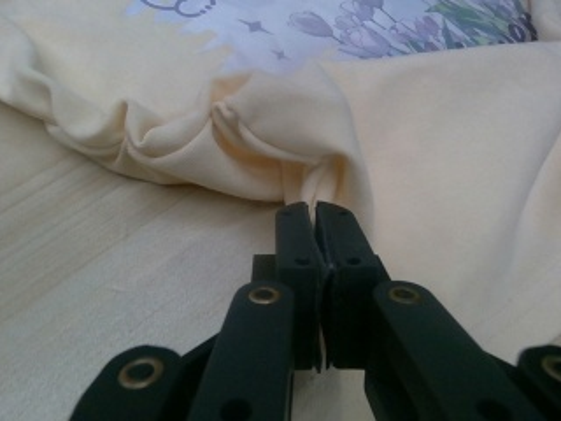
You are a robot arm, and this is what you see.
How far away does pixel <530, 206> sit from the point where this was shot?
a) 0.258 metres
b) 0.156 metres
b) 0.156 metres
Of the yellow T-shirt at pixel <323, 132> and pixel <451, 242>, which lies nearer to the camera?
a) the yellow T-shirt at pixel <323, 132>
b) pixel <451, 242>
a) the yellow T-shirt at pixel <323, 132>
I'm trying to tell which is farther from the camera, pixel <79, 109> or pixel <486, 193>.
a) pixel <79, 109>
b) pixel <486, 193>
b) pixel <486, 193>
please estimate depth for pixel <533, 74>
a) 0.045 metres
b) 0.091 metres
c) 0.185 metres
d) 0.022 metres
c) 0.185 metres
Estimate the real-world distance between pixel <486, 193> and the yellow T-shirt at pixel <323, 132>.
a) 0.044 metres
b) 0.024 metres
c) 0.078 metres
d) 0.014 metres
c) 0.078 metres
